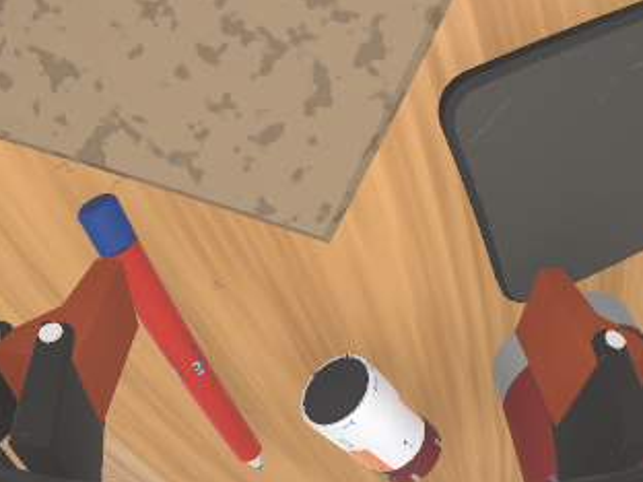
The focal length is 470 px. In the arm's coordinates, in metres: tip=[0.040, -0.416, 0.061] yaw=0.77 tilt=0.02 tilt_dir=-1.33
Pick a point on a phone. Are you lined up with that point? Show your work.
Phone: at (633, 122)
Where the gripper would land: (332, 247)
Offset right in the picture ≈ 0.070 m
Offset up in the picture ≈ 0.045 m
Picture right, in the arm's axes = (cos(yaw), sin(yaw)) = (cos(0.77), sin(0.77)) = (0.718, 0.696)
Picture up, in the arm's axes = (-sin(yaw), cos(yaw)) = (-0.696, 0.718)
Move = offset right · picture right + offset up · picture up = 0.070 · (0.718, 0.696) + 0.045 · (-0.696, 0.718) = (0.019, 0.081) m
New position = tip + move = (0.040, -0.416) + (0.019, 0.081) = (0.059, -0.335) m
Distance to move = √(0.019² + 0.081²) = 0.083 m
Lined up (within 0.02 m)? 0.083 ≥ 0.02, so no
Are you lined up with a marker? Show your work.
Marker: at (167, 324)
Where the gripper would land: (332, 247)
Offset right in the picture ≈ -0.044 m
Offset up in the picture ≈ -0.020 m
Picture right, in the arm's axes = (cos(yaw), sin(yaw)) = (cos(0.77), sin(0.77)) = (0.718, 0.696)
Picture up, in the arm's axes = (-sin(yaw), cos(yaw)) = (-0.696, 0.718)
Move = offset right · picture right + offset up · picture up = -0.044 · (0.718, 0.696) + (-0.020) · (-0.696, 0.718) = (-0.018, -0.045) m
New position = tip + move = (0.040, -0.416) + (-0.018, -0.045) = (0.022, -0.461) m
Distance to move = √((-0.018)² + (-0.045)²) = 0.048 m
Lined up (within 0.02 m)? 0.048 ≥ 0.02, so no
